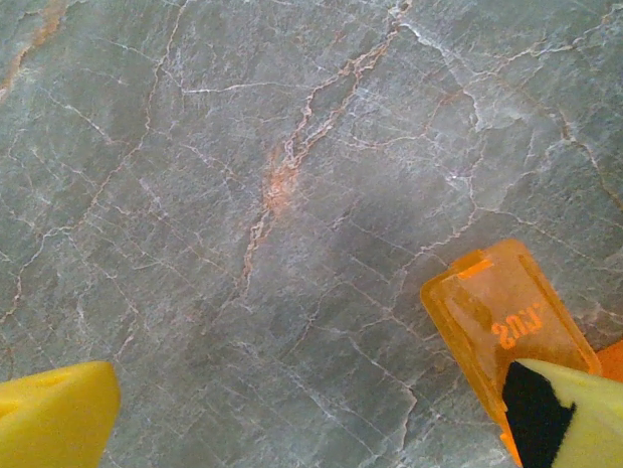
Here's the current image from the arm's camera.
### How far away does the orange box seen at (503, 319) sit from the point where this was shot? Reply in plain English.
About 10.0 cm.

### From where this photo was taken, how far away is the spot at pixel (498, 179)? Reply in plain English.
Somewhere near 11.6 cm.

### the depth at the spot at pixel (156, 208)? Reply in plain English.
12.9 cm, roughly.

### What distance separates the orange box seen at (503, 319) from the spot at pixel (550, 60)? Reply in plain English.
Just about 7.5 cm.

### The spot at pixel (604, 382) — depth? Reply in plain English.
7.6 cm, roughly.

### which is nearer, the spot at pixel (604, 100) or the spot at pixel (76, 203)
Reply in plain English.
Closer: the spot at pixel (604, 100)

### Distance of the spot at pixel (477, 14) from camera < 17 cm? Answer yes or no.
Yes

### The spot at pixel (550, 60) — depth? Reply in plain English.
11.4 cm, roughly.

